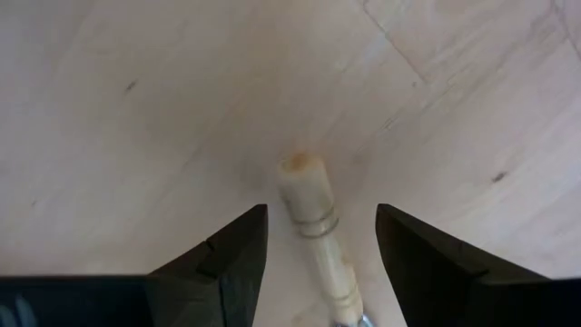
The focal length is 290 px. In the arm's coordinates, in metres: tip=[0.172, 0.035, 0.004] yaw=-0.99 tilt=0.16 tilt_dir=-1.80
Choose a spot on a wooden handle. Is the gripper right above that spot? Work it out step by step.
Wooden handle: at (303, 182)
Where the gripper would land: (317, 203)
Offset right in the picture ~ -0.005 m
Offset up in the picture ~ 0.011 m
Picture right, in the arm's axes = (cos(yaw), sin(yaw)) = (cos(-0.99), sin(-0.99)) = (0.549, -0.836)
Picture up, in the arm's axes = (-sin(yaw), cos(yaw)) = (0.836, 0.549)
Move = offset right * picture right + offset up * picture up = -0.005 * (0.549, -0.836) + 0.011 * (0.836, 0.549) = (0.006, 0.010) m
Target = tip + move = (0.172, 0.035) + (0.006, 0.010) = (0.178, 0.045) m
Distance to move = sqrt(0.006**2 + 0.010**2) = 0.012 m
Lined up (within 0.02 m)? 0.012 < 0.02, so yes
